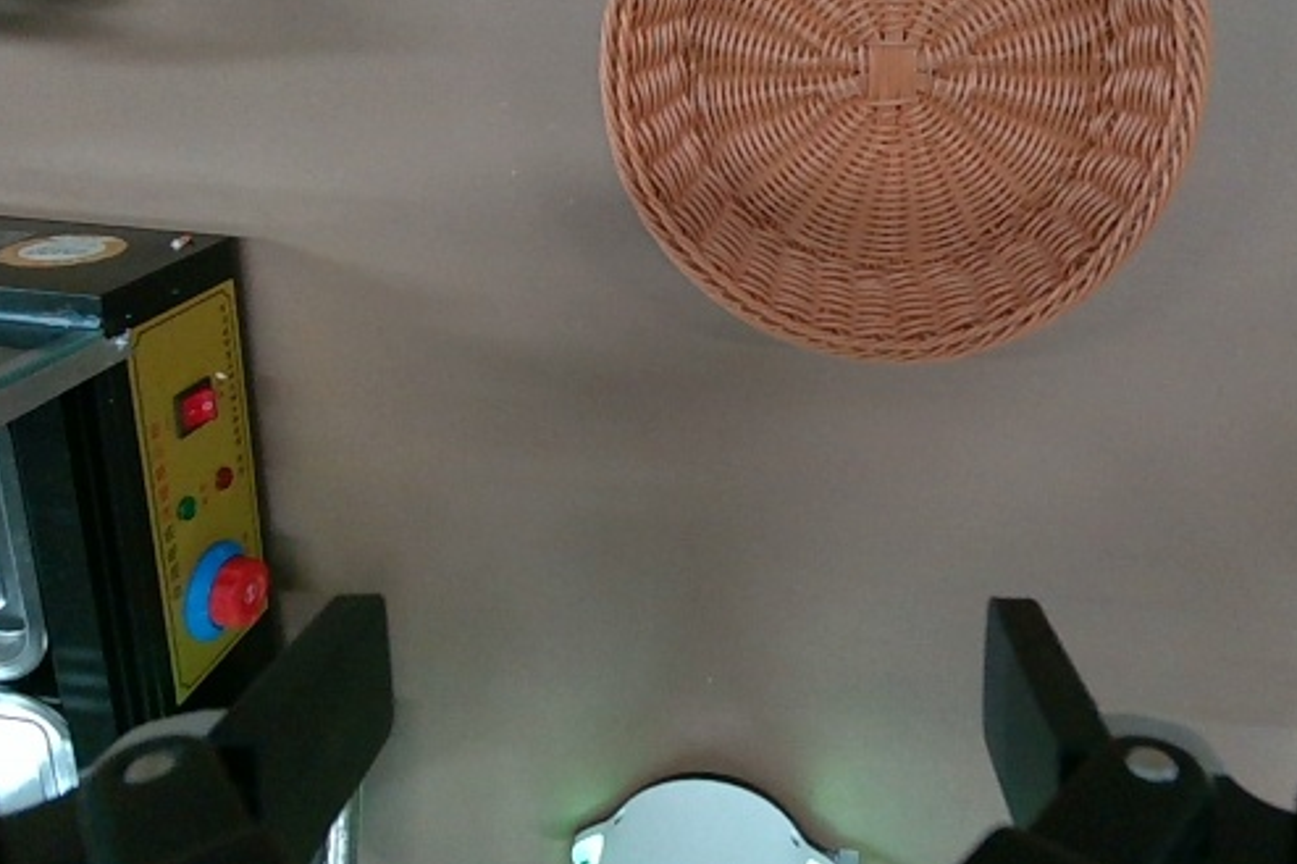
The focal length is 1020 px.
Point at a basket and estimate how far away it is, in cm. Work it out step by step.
Pixel: (907, 43)
Edges: (602, 55), (1206, 55)
Size in the image = 1206 - 602 = 604 px
True size: about 28.8 cm
Distance from the camera = focal length * true size / size in the image = 1020 * 28.8 / 604 = 48.6 cm
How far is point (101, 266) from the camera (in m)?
0.532
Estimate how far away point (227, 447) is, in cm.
60.4
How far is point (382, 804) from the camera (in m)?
0.732
